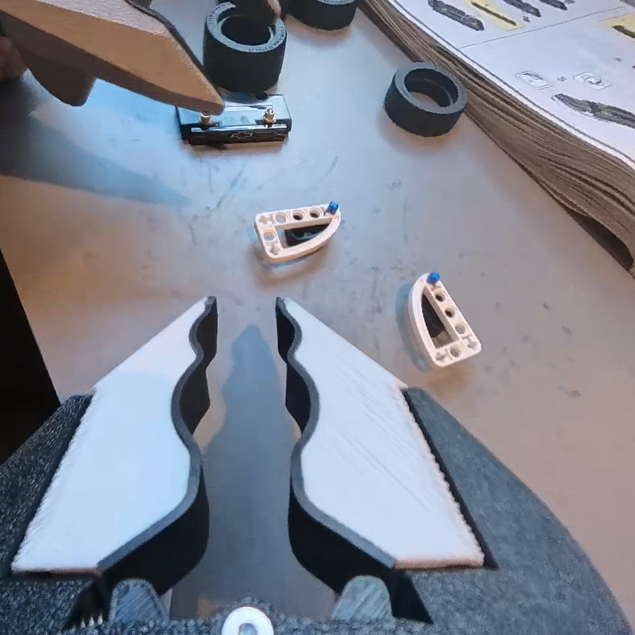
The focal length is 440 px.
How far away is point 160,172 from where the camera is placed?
0.208 metres

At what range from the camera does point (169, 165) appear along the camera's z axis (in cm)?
21.1

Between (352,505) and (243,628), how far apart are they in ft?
0.083

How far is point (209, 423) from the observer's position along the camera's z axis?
15.8cm

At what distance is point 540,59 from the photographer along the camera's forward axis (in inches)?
11.57

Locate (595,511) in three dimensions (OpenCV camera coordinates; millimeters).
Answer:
(104, 76, 184)

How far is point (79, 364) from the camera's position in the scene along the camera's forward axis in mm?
155

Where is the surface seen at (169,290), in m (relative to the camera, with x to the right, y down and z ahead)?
(-0.063, -0.011, 0.180)

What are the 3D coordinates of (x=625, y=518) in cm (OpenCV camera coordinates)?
(11.6, 7.9, 18.6)

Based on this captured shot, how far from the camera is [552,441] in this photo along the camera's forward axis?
194mm

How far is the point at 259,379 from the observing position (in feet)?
0.564

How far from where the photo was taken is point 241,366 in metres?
0.173

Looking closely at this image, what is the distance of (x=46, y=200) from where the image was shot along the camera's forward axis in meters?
0.184
